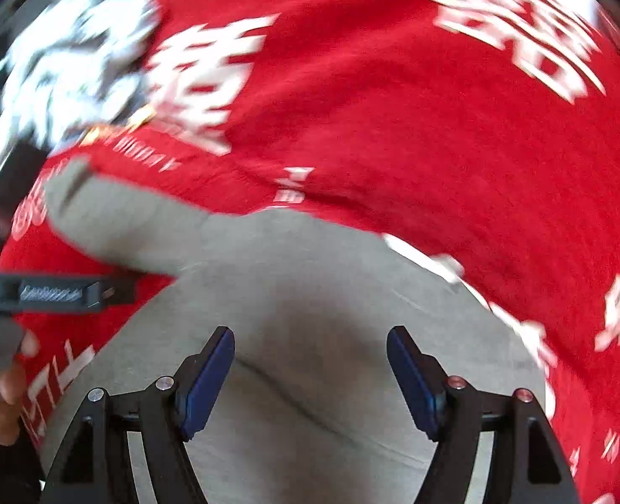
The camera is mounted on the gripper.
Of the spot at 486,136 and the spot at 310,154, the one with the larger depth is the spot at 310,154.
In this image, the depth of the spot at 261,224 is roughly 314 millimeters.
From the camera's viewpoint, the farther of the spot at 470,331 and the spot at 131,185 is the spot at 131,185.
